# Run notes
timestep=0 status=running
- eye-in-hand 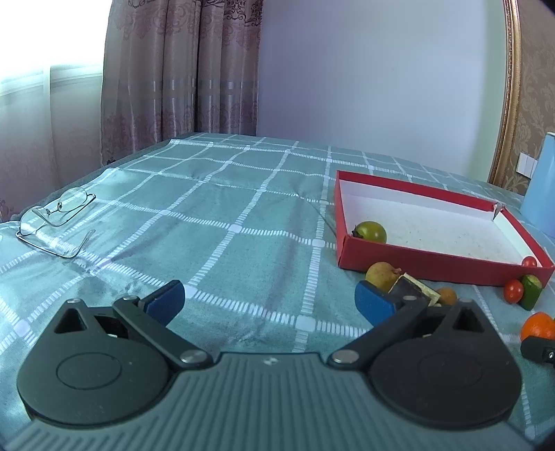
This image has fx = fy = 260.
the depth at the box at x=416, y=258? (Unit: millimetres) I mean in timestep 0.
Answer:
198
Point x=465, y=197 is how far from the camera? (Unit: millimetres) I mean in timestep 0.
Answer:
338
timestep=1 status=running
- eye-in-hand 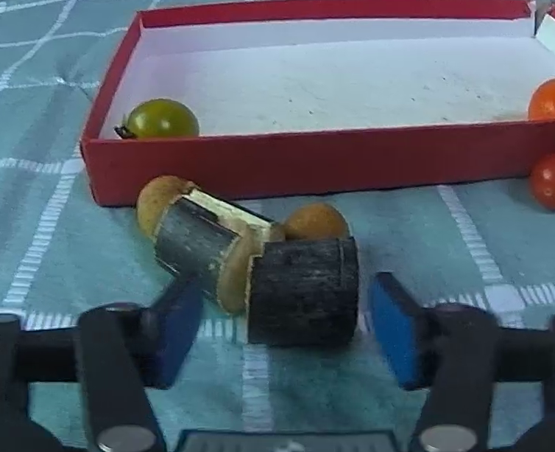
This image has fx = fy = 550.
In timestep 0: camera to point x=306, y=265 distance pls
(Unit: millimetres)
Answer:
225
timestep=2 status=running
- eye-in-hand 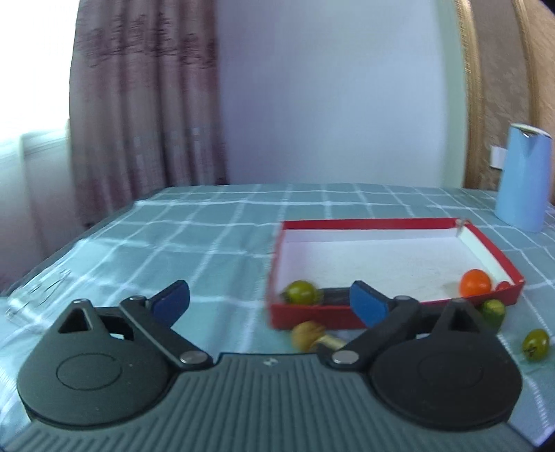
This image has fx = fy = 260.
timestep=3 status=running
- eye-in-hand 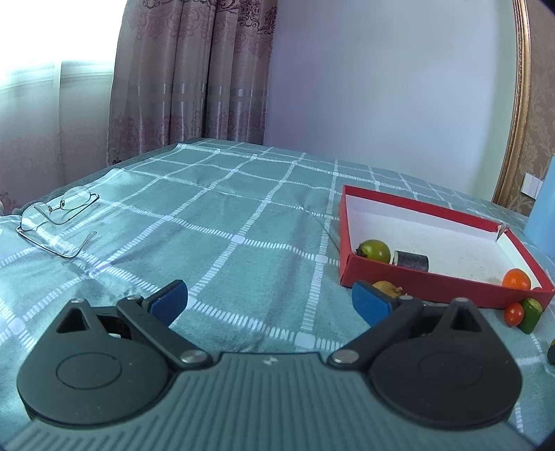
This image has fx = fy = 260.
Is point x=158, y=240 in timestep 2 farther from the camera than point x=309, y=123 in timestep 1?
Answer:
yep
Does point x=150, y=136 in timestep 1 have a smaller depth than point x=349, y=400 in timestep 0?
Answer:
nope
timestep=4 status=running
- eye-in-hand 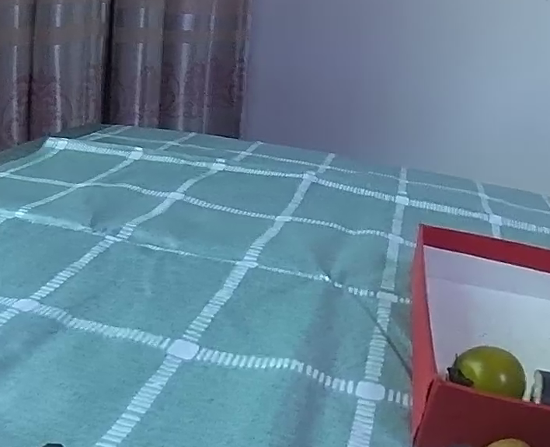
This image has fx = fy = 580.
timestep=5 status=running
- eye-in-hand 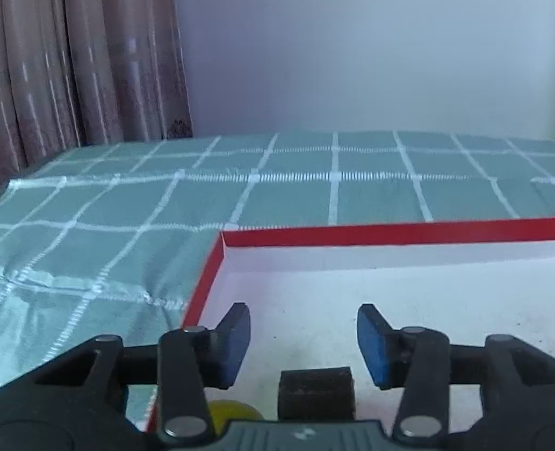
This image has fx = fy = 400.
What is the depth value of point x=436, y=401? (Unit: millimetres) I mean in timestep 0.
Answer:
37
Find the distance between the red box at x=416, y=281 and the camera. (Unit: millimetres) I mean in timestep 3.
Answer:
194
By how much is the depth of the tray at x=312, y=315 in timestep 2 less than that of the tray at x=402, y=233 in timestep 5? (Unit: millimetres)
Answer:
62
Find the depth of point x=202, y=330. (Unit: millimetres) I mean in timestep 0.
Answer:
154
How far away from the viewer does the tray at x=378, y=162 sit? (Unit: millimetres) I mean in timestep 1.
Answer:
229
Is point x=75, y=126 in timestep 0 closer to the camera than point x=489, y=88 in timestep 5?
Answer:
yep
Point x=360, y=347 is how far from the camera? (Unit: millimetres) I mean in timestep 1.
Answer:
173
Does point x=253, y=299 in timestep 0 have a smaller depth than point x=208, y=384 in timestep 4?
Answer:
yep
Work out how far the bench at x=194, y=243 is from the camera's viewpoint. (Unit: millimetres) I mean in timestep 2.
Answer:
404
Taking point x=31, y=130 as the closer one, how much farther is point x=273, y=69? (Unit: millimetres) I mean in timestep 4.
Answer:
465
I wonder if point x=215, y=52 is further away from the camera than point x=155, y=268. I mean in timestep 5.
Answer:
yep
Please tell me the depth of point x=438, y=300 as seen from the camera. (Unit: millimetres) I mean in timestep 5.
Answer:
247
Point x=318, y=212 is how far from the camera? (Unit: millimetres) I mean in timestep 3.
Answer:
347
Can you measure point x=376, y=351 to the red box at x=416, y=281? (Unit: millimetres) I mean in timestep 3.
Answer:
164
